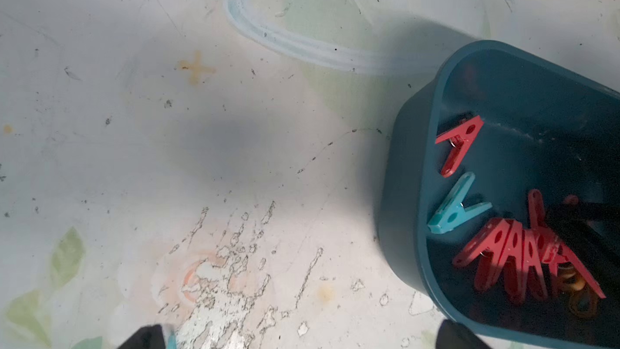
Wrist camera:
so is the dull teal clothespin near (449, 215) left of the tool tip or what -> No.
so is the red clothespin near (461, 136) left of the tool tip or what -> No.
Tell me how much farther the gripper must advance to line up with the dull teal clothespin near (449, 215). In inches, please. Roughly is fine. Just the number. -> 5
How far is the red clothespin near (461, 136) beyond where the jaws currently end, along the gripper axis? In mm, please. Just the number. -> 152
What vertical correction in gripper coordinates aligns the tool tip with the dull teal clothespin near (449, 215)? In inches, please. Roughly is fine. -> down 2
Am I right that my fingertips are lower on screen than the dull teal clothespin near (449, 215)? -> Yes.
